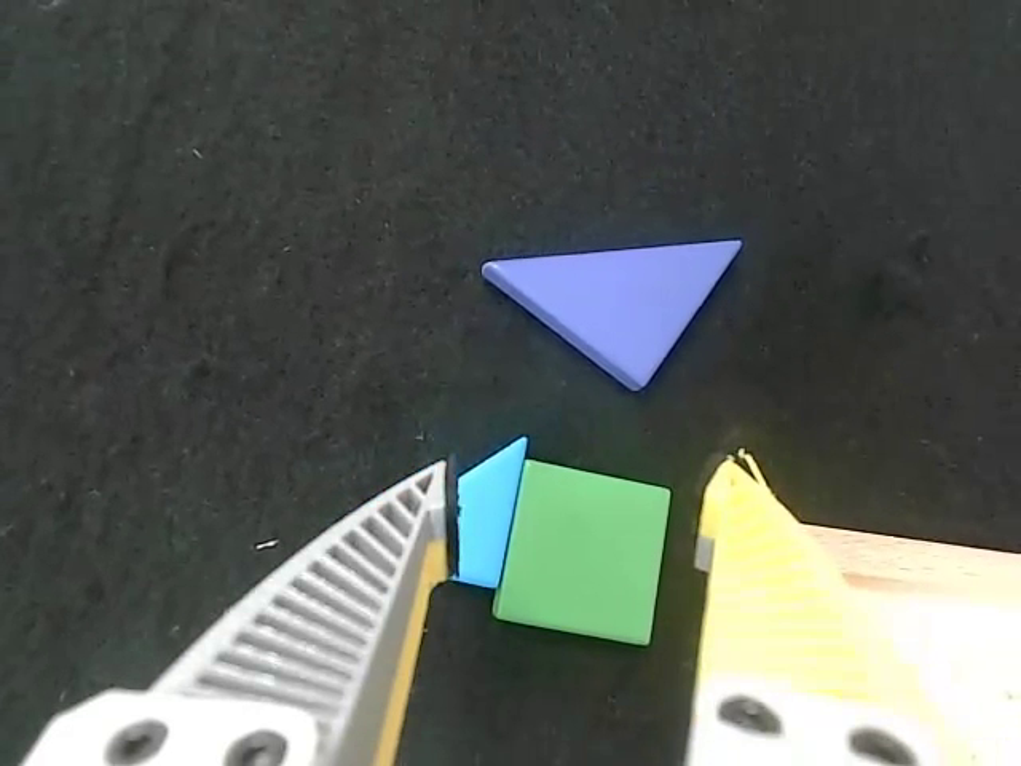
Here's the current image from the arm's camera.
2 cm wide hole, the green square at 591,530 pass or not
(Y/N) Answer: N.
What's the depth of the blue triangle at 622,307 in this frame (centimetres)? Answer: ~17.1 cm.
